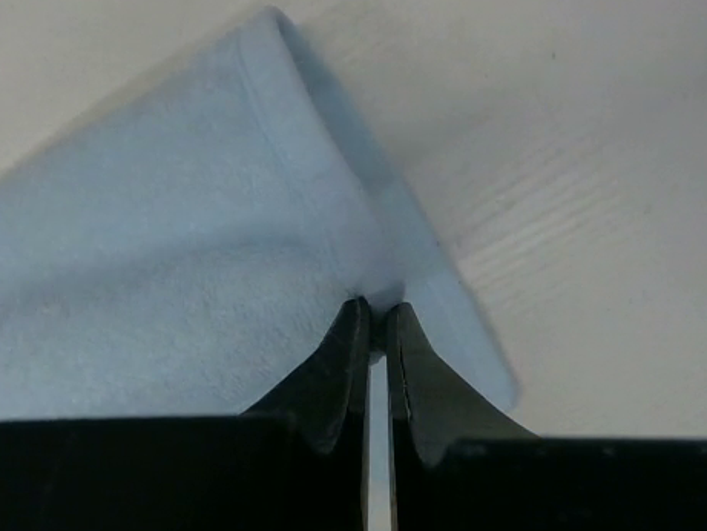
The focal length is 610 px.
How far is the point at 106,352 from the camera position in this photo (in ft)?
0.729

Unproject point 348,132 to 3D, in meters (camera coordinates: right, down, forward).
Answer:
(-0.002, -0.049, 0.224)

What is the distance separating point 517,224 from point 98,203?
15.4 centimetres

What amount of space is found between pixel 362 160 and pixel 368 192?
0.012 m

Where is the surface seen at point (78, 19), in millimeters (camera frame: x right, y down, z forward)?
(-102, -92, 226)

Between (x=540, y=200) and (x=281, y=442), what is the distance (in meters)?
0.210

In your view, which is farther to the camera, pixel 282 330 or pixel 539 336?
pixel 539 336

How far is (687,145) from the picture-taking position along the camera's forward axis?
0.222 meters

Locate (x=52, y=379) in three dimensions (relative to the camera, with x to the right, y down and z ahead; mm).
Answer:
(-111, 42, 228)

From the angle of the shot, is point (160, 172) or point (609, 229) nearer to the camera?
point (160, 172)

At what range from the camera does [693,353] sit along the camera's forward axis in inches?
9.54

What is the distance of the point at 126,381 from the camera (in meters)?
0.224

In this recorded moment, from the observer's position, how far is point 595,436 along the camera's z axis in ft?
0.108

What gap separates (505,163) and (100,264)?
153 millimetres

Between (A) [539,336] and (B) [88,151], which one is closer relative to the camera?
(B) [88,151]

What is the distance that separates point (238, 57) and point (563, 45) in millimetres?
118

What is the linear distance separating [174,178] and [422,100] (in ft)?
0.310

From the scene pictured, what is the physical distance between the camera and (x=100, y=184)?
0.209 m

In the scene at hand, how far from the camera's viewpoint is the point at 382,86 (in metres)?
0.225

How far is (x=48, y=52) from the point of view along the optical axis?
0.754ft

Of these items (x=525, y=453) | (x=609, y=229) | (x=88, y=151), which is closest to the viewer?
(x=525, y=453)

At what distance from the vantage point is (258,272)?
0.207m

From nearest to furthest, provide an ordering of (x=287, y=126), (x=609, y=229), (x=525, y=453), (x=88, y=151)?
(x=525, y=453) < (x=287, y=126) < (x=88, y=151) < (x=609, y=229)
